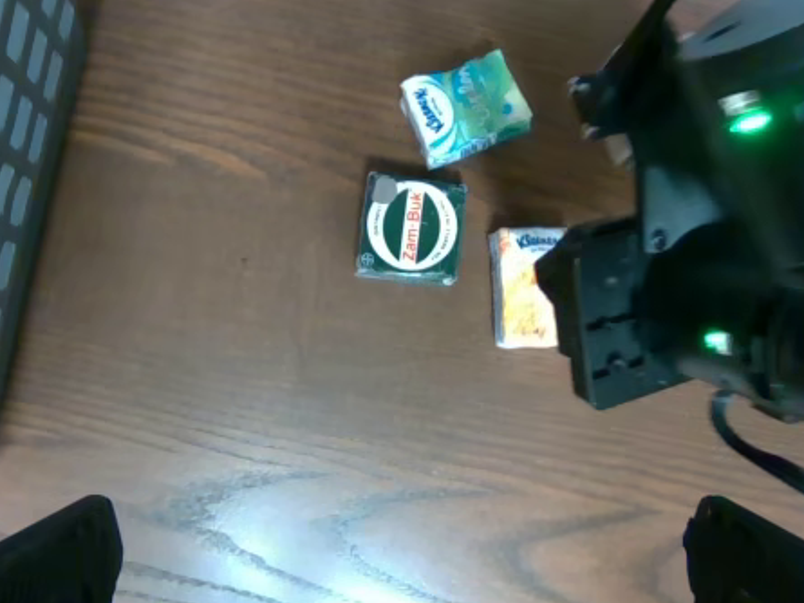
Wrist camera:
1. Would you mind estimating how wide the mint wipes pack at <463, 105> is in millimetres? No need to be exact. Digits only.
70
